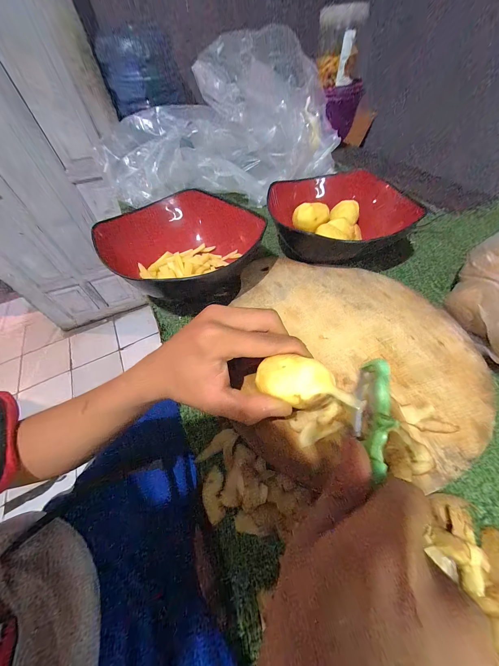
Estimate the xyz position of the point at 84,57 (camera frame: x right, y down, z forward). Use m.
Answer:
(-0.617, -1.033, 0.856)

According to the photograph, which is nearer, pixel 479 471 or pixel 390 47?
pixel 479 471

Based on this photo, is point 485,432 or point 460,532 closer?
point 460,532

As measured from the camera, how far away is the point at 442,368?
195mm

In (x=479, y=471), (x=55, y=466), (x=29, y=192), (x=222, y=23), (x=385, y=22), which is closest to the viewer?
(x=479, y=471)

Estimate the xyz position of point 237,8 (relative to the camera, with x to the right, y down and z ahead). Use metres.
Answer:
(-0.017, -0.440, 0.310)

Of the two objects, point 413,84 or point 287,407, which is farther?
point 413,84

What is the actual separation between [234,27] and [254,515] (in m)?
0.610

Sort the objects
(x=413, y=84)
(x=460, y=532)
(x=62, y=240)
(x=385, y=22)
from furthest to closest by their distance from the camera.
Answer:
(x=62, y=240) > (x=413, y=84) > (x=385, y=22) > (x=460, y=532)

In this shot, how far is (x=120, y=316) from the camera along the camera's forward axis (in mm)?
1662

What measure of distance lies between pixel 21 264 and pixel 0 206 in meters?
0.276

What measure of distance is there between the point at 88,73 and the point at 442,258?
1.425m

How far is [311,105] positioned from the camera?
1.368 feet

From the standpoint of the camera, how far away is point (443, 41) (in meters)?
0.467

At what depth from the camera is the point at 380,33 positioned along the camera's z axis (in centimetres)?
43.8

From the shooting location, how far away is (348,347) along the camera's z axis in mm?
213

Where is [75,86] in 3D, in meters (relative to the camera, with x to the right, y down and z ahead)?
(-0.780, -1.105, 1.024)

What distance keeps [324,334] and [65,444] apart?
0.918 feet

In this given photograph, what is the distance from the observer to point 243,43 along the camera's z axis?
369 millimetres

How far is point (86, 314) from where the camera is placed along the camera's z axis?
1.564 metres

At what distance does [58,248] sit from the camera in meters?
1.262

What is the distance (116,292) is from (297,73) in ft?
4.869

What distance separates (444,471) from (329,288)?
7.26 inches
